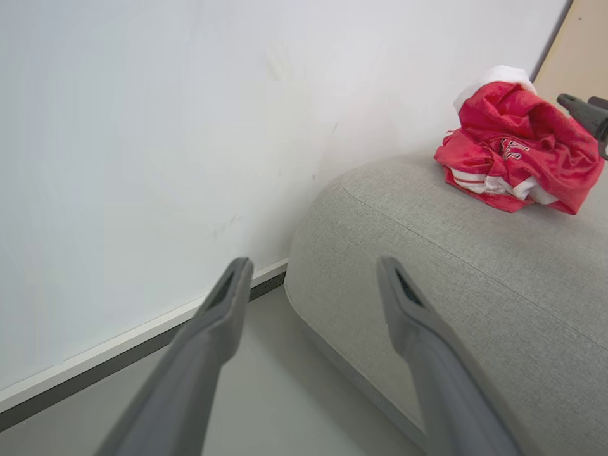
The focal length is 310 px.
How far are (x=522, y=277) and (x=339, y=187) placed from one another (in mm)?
240

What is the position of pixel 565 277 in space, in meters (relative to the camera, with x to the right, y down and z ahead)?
(0.261, 0.049, 0.296)

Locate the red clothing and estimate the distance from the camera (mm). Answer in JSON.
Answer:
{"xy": [519, 149], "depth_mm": 364}

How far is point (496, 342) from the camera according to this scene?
292mm

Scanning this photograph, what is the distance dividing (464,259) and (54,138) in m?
0.43

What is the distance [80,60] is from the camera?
10.95 inches

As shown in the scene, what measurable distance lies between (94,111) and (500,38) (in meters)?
1.03

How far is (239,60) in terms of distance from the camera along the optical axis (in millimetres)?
386

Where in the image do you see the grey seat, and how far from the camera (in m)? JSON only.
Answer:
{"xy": [503, 285], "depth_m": 0.301}

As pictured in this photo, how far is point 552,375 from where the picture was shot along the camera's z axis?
10.39 inches

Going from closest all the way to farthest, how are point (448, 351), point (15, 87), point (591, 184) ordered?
point (448, 351)
point (15, 87)
point (591, 184)

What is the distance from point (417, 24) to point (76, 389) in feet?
2.79

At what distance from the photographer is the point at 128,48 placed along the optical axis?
0.984ft

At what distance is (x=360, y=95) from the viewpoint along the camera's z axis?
58.1cm

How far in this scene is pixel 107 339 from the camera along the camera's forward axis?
45.0 centimetres

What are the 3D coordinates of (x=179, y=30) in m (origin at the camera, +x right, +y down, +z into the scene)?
(-0.128, -0.204, 0.324)

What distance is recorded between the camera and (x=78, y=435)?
0.40 meters

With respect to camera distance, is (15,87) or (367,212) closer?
(15,87)

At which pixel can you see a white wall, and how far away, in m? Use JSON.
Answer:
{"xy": [91, 158], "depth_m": 0.324}

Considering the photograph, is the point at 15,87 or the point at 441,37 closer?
the point at 15,87
